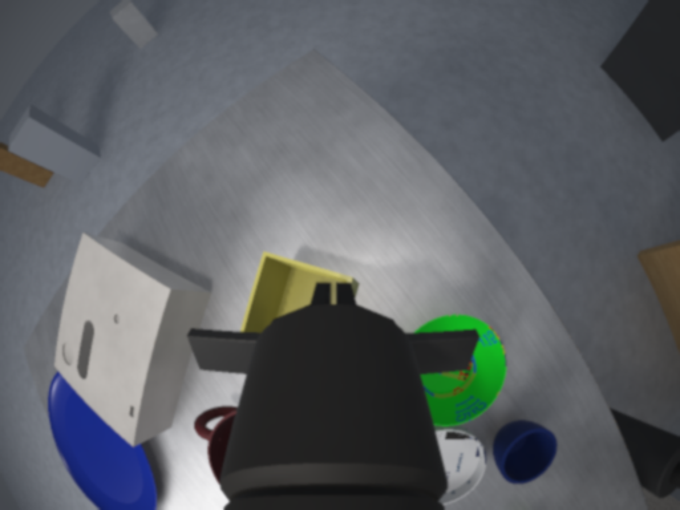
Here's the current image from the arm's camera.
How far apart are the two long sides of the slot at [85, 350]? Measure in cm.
roughly 2.0 cm
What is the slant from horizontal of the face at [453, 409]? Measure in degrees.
roughly 62°
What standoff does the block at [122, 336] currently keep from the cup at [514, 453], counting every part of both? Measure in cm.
roughly 29.5 cm
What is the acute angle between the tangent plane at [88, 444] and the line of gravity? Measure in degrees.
roughly 90°
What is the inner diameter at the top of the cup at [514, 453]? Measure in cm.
roughly 4.8 cm
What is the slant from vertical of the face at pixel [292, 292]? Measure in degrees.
roughly 89°
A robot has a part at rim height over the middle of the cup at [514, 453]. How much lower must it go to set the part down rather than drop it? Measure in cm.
roughly 4.2 cm
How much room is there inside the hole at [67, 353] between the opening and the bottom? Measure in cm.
roughly 0.3 cm
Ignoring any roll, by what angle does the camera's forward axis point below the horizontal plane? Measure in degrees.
roughly 78°
